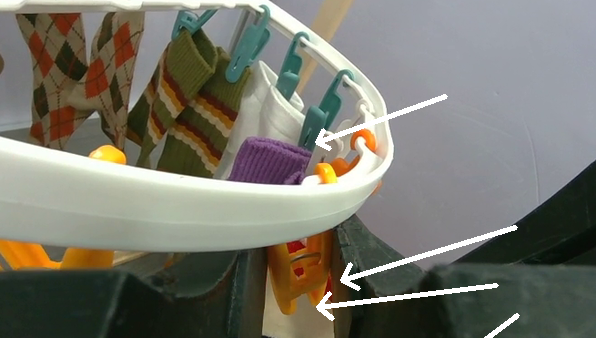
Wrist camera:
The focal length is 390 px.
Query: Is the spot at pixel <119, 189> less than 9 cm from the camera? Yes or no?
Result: Yes.
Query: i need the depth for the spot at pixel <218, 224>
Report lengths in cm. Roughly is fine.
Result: 8 cm.
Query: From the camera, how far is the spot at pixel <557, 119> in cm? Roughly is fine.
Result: 48 cm.
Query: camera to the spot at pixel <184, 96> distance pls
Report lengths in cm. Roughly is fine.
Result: 39 cm.
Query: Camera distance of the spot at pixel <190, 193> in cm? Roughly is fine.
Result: 8 cm.
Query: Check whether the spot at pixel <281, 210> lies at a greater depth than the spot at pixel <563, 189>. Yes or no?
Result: No.
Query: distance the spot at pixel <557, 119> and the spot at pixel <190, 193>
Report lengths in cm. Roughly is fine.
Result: 54 cm.
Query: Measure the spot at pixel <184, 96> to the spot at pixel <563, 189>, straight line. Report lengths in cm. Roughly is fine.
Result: 33 cm.
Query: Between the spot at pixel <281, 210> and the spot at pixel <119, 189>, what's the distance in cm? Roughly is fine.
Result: 4 cm.
